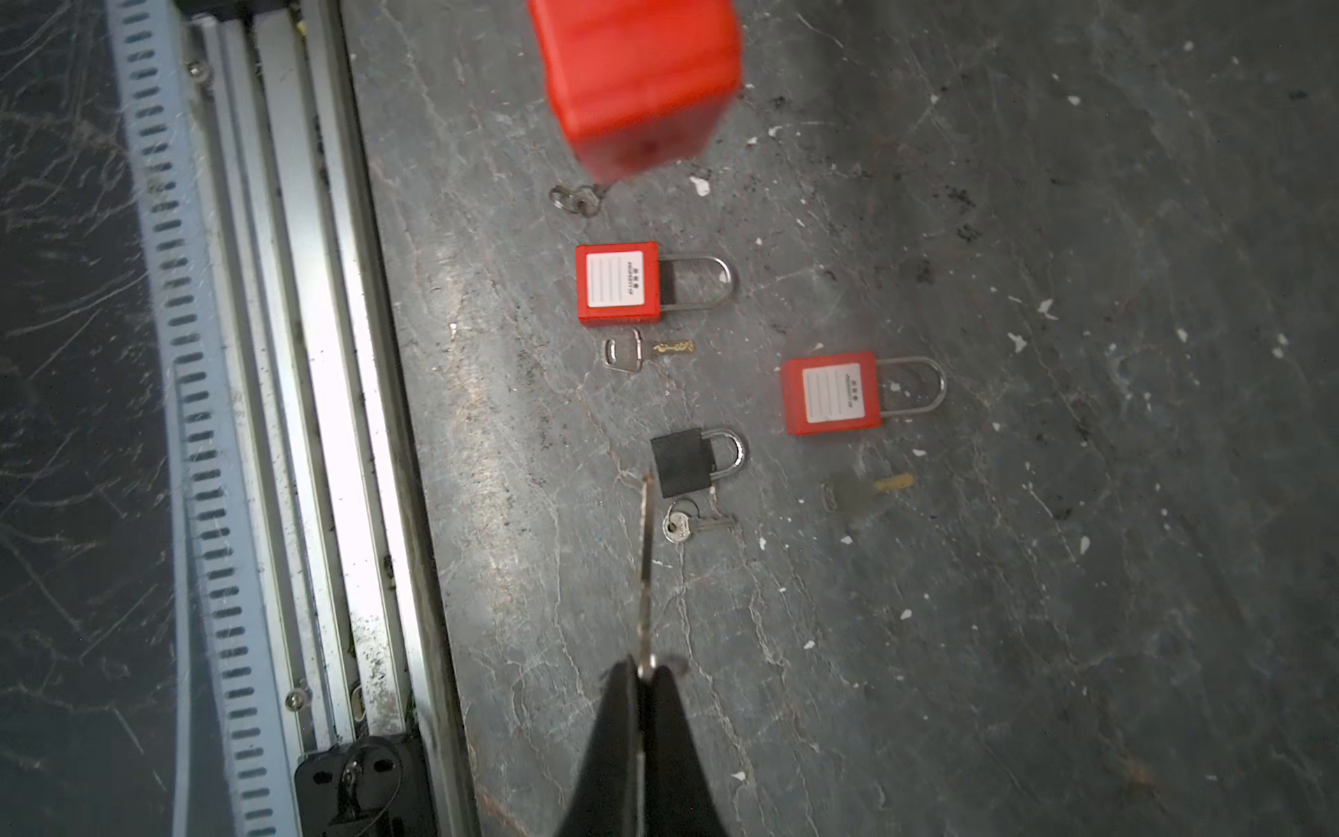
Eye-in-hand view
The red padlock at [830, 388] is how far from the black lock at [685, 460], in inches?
3.3 in
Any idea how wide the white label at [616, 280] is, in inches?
1.2 in
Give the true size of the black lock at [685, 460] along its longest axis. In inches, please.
2.0 in
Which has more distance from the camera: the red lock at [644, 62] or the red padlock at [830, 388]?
the red padlock
